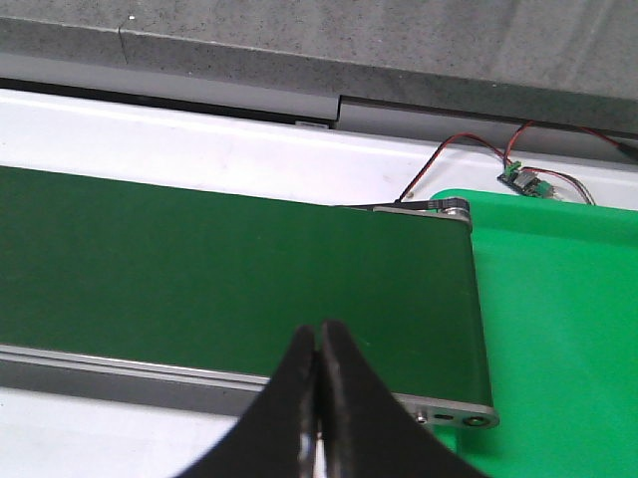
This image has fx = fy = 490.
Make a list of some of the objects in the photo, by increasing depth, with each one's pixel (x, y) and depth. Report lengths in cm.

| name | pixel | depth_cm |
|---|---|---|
| dark green board | [90, 266] | 33.7 |
| dark green board | [558, 282] | 43.8 |
| small green circuit board | [524, 182] | 51.0 |

